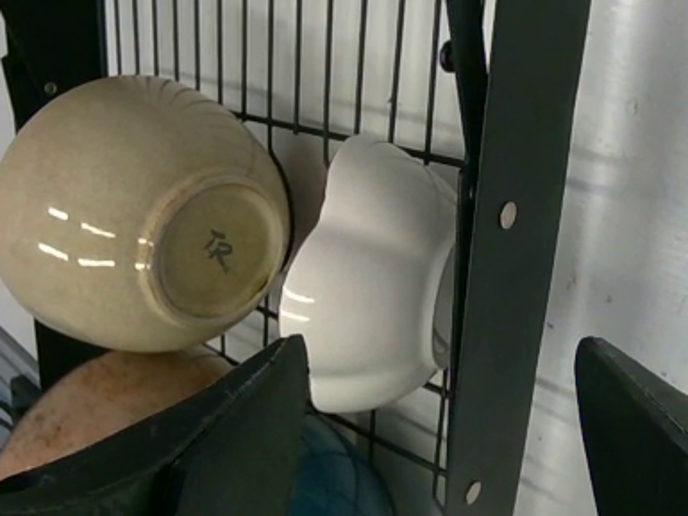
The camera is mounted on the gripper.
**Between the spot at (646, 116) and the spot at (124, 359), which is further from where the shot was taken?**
The spot at (124, 359) is further.

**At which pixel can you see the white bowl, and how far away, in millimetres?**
(370, 275), 217 mm

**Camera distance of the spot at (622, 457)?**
Looks like 104 mm.

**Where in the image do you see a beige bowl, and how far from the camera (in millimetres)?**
(138, 213), 257 mm

